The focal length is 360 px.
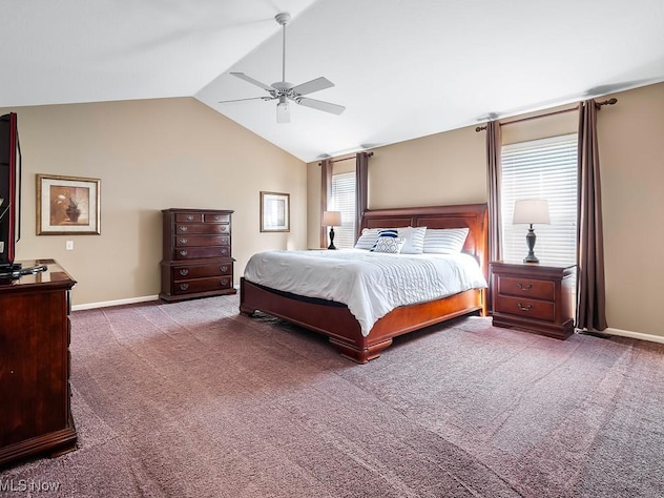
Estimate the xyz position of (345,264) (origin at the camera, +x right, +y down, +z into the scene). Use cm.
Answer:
(12, 14, 327)

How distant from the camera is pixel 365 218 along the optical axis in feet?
20.1

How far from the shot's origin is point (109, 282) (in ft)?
16.7

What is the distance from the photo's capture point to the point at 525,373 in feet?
9.05

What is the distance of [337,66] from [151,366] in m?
3.75

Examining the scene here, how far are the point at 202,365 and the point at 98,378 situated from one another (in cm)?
73

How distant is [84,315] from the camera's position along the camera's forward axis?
14.8 feet

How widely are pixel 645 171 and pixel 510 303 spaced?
183 cm

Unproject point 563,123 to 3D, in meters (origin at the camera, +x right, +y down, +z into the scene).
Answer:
(2.66, -1.44, 4.08)

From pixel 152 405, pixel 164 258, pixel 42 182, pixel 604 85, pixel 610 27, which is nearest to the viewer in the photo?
pixel 152 405

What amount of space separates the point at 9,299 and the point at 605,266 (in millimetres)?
4903

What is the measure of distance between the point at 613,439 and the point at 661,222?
2.64m

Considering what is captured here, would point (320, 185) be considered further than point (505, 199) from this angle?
Yes

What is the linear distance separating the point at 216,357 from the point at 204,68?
12.0 feet

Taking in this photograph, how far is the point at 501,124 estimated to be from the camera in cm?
453

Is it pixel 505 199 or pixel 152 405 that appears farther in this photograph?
pixel 505 199

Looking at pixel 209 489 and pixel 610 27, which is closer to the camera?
pixel 209 489

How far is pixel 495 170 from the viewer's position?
452cm

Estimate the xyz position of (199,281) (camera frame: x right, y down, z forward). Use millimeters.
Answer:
(-2079, 501, 5554)

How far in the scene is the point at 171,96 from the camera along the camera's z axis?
547 cm

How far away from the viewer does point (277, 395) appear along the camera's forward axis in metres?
2.39

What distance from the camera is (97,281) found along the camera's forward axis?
4983mm

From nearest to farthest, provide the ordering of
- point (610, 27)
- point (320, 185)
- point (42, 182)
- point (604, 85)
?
point (610, 27) < point (604, 85) < point (42, 182) < point (320, 185)
